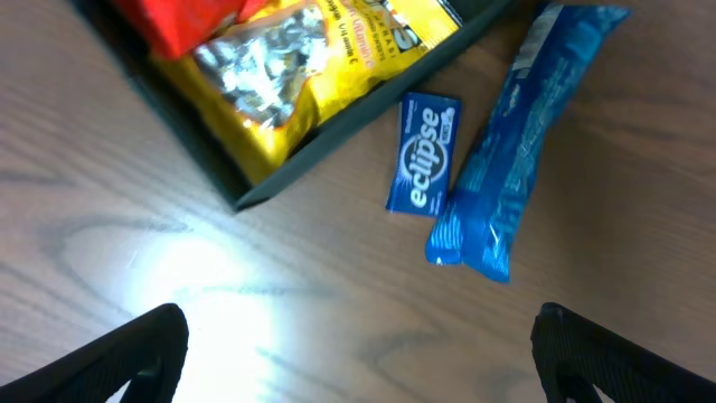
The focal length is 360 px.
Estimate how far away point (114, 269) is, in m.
0.250
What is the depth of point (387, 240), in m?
0.258
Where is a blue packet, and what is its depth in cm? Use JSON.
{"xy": [429, 112], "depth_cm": 23.0}
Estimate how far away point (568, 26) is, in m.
0.211
